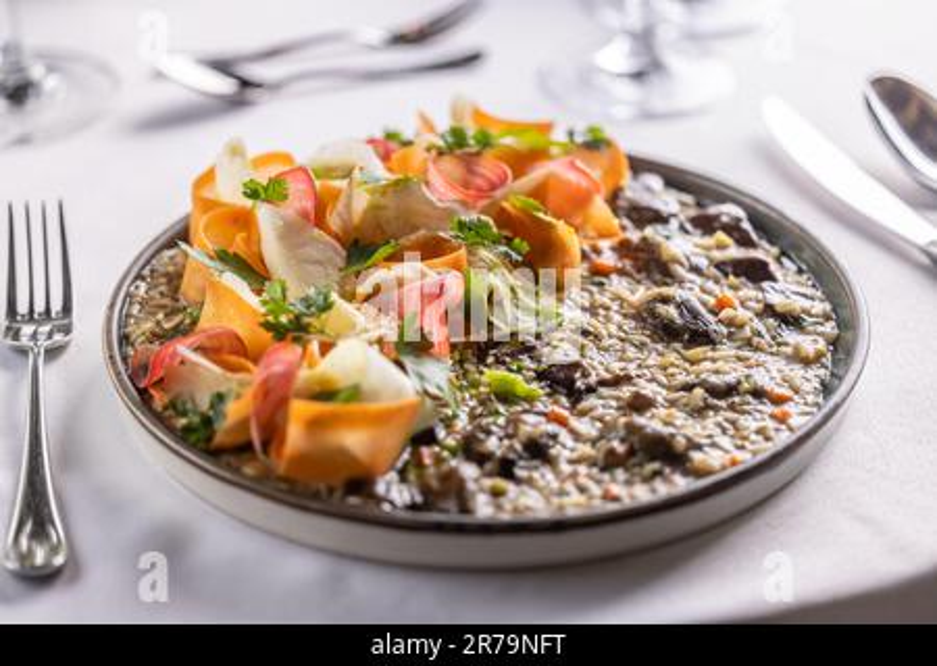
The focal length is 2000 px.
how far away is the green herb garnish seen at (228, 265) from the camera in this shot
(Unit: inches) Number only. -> 27.9
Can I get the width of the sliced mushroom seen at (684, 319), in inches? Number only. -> 0.7
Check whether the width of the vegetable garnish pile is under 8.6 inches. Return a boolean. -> True
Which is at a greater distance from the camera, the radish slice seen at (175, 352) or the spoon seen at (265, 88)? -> spoon
